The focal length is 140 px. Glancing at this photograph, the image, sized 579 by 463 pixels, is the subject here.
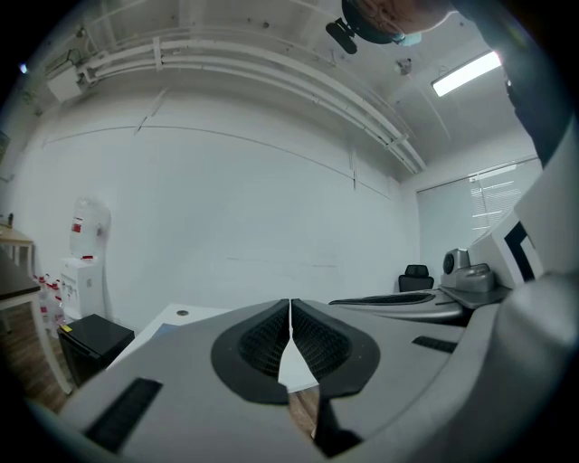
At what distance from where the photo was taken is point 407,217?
1.897 meters

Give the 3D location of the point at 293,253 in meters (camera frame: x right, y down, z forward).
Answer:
(0.044, 0.184, 1.161)

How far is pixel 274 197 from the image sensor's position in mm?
1151

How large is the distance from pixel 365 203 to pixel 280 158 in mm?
1166

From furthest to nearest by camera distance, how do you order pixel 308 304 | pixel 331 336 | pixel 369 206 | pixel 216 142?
pixel 369 206, pixel 216 142, pixel 308 304, pixel 331 336

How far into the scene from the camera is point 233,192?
3.380 feet

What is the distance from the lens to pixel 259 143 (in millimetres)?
1145

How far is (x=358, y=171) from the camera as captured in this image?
1618 mm

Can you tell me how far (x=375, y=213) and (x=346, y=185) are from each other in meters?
0.603

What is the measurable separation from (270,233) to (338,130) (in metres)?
1.764

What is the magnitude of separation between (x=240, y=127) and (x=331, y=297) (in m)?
1.891

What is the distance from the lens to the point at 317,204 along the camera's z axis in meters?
1.304

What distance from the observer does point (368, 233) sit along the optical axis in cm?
154.3

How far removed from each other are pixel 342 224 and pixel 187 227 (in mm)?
1421

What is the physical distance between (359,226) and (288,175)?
995 mm

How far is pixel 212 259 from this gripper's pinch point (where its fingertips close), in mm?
1008

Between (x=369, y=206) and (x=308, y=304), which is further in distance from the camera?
(x=369, y=206)

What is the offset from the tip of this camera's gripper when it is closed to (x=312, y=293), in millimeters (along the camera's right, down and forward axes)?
(212, 506, 1064)

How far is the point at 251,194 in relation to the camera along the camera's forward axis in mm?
1080

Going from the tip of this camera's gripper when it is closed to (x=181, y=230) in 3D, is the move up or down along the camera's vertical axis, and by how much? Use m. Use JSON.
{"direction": "up", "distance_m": 0.070}

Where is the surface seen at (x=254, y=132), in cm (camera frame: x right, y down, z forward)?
(-32.9, -97.6, 113.8)

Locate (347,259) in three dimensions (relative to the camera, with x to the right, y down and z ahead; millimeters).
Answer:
(633, 286, 1375)

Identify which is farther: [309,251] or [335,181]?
[335,181]

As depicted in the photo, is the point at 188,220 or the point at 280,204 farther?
the point at 280,204

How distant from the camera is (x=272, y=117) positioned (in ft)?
4.049

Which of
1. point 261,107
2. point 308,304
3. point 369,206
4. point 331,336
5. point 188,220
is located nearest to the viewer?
point 331,336

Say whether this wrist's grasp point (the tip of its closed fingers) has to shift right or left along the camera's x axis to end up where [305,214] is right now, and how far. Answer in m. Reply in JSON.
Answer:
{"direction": "right", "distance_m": 0.148}
